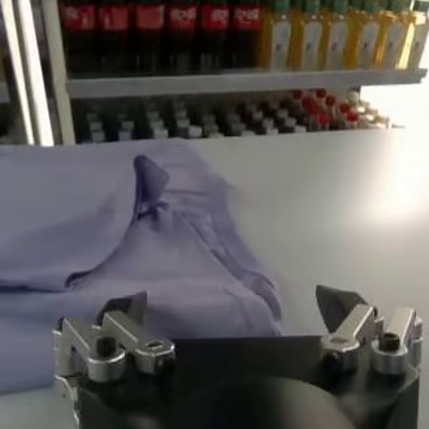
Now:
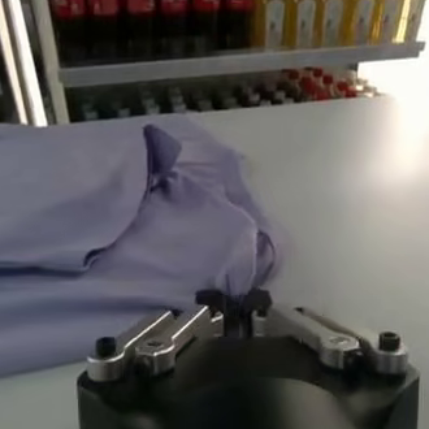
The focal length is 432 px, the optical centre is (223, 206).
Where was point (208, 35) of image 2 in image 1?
[215, 54]
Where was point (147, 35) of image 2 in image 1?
[155, 51]
